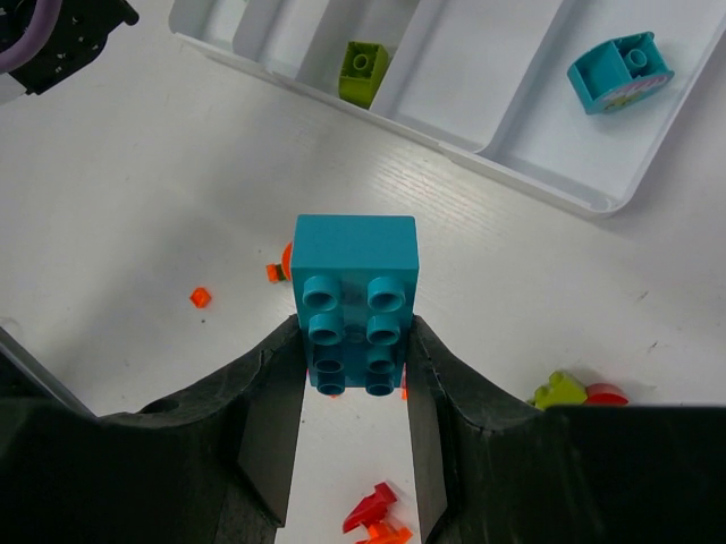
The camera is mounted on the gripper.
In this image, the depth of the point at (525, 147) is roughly 0.348 m.
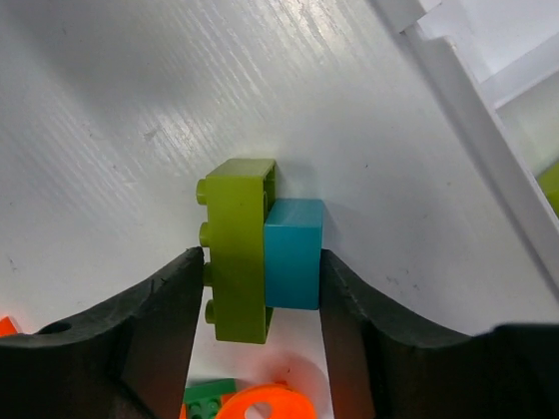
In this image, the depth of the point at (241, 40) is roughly 0.143 m.
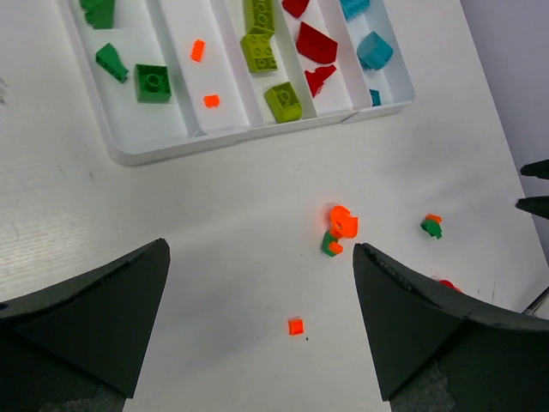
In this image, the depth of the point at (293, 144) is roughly 0.445 m.
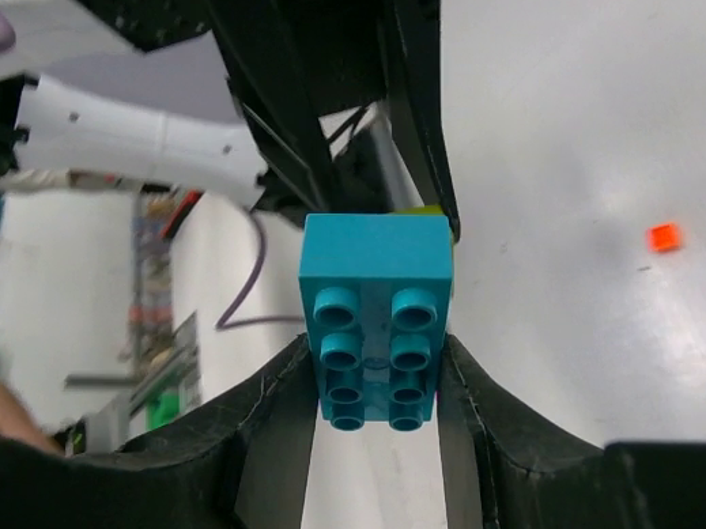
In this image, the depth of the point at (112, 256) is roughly 2.361 m.
